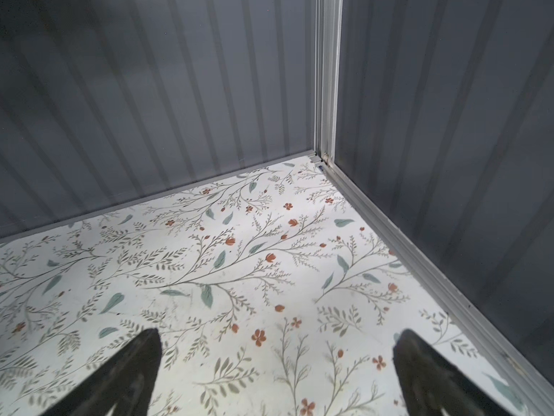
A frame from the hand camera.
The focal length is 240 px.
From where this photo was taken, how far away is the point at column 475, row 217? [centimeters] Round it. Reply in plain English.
Maybe 28cm.
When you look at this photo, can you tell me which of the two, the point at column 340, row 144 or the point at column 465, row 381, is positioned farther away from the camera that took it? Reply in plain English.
My answer is the point at column 340, row 144.
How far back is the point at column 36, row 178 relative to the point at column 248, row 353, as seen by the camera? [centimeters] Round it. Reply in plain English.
17cm.
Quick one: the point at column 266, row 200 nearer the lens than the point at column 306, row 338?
No
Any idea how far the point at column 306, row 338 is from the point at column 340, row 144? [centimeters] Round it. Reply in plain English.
About 39cm, straight-line.
